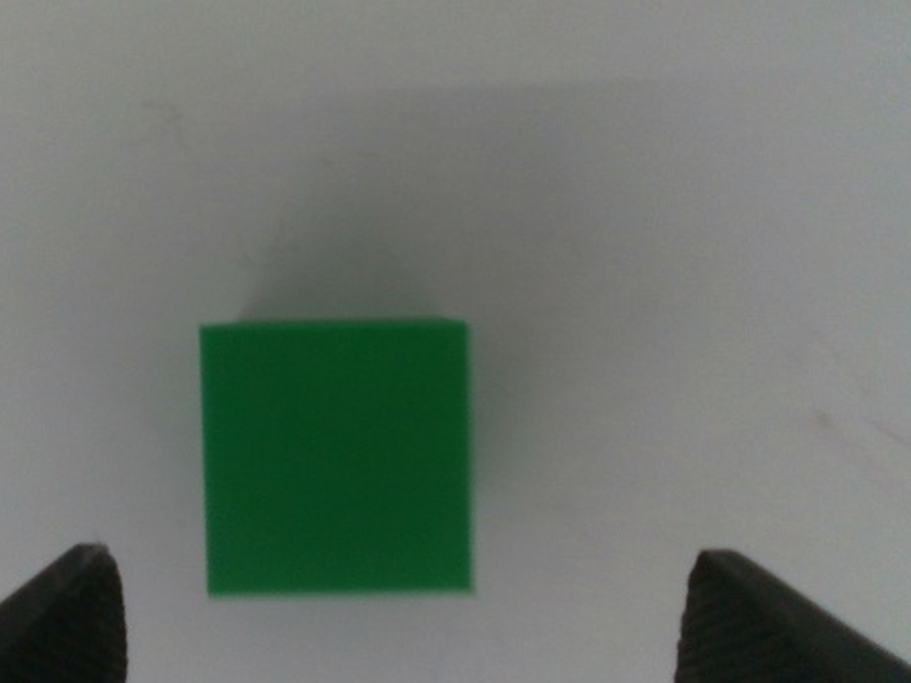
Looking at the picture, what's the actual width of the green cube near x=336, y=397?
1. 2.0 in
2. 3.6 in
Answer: 1.
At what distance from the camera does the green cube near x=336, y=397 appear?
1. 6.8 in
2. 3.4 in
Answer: 1.
